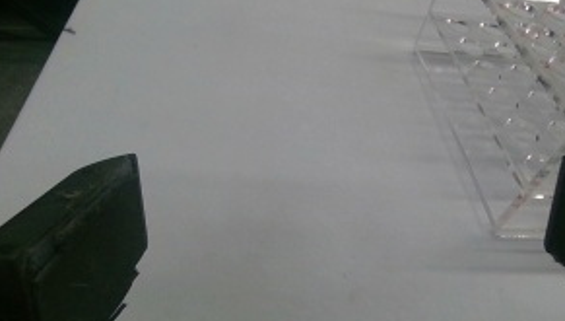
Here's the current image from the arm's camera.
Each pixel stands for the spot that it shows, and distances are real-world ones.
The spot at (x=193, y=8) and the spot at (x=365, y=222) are 0.200 metres apart.
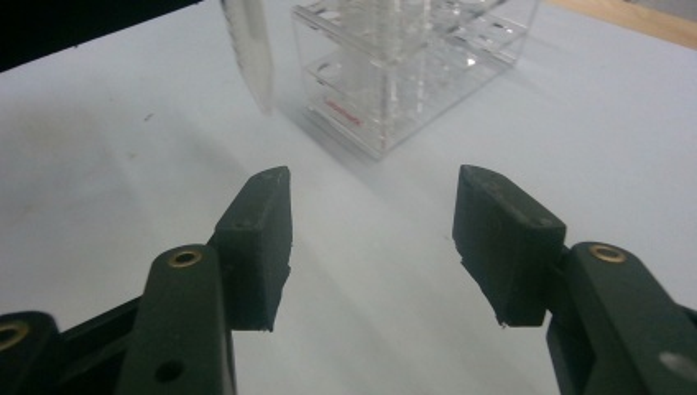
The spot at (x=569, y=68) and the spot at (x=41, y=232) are 0.387 metres apart.
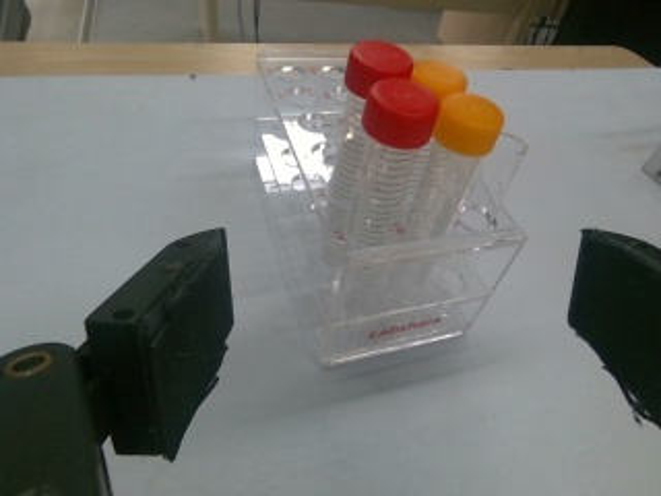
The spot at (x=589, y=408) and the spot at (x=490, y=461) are 0.062 metres apart.
